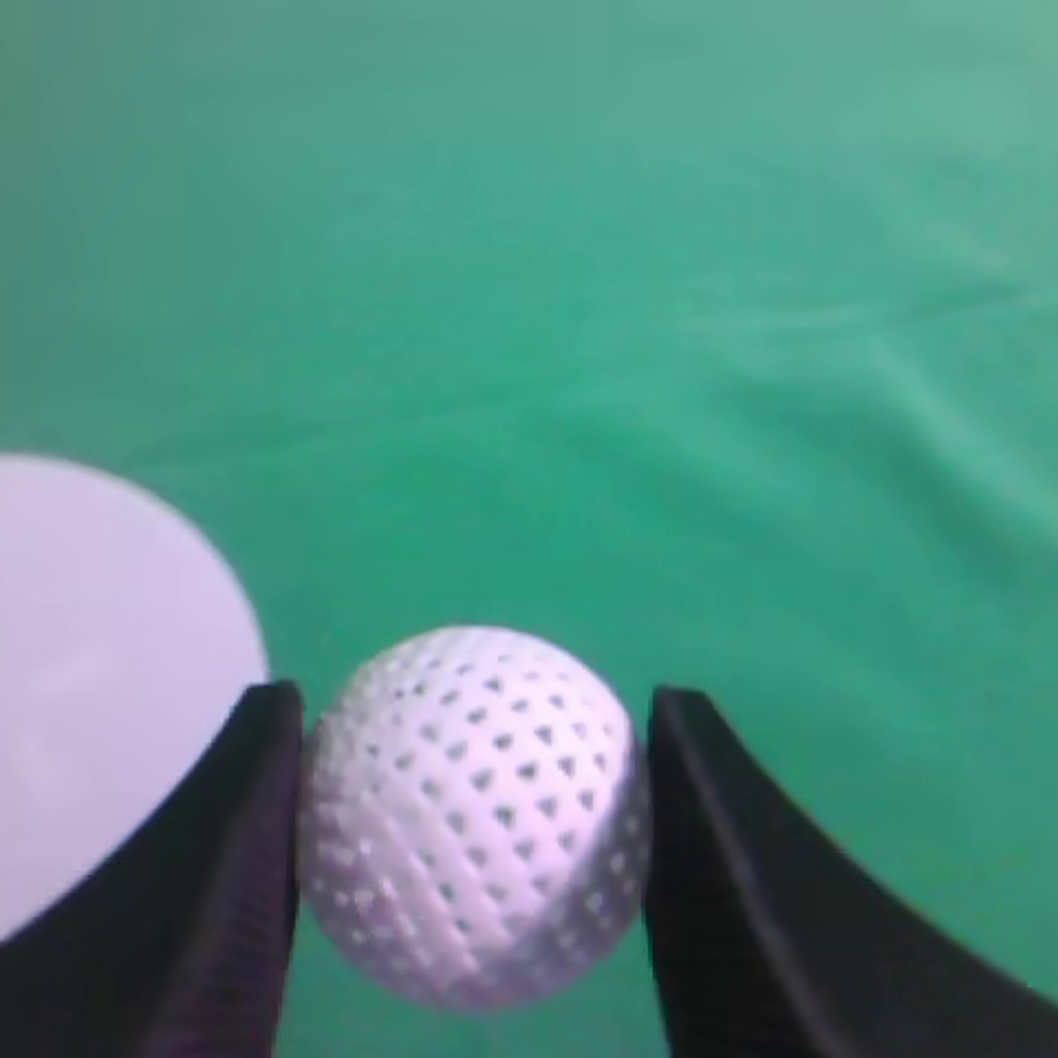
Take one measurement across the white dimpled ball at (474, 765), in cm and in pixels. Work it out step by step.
Physical span ~ 3.6 cm
Edges: (474, 627), (474, 1010)
Span in the image = 1010 - 627 = 383 px
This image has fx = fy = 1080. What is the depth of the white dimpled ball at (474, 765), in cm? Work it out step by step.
Distance from the camera = focal length * physical span / span in the image = 1080 * 3.6 / 383 = 10.2 cm
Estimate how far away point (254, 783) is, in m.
0.094
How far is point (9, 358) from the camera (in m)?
0.257
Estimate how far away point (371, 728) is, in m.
0.106
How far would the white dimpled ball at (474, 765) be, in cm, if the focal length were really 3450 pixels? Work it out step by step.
Distance from the camera = focal length * physical span / span in the image = 3450 * 3.6 / 383 = 32.4 cm
